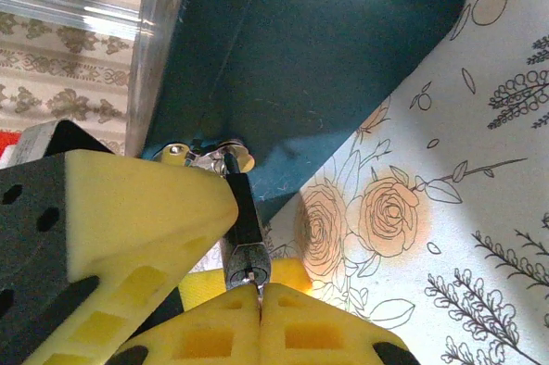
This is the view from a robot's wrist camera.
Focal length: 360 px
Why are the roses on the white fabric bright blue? The roses aren't blue; they're a soft peach colour.
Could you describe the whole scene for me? Yellow and black gripper fingers reach in from the lower left and bottom, near a small black object with metal parts. Behind it is a scuffed dark teal, box-like object with a metal fitting at its edge. To the right is a white fabric printed with peach roses and dark leafy sprigs, and another patterned fabric shows at the top left.
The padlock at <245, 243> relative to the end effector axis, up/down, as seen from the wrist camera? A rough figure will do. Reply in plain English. Offset is 1 cm up.
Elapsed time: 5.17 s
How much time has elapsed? 5.17 s
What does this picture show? It shows yellow and black gripper fingers close to a black and metal object beside a dark teal, box-like object and a floral fabric.
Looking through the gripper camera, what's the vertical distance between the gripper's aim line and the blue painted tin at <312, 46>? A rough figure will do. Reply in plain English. Target offset 6 cm up.
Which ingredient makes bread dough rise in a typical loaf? Yeast
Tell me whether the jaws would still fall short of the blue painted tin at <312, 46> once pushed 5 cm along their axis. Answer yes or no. no
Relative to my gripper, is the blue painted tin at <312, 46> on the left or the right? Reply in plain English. Easy: right.
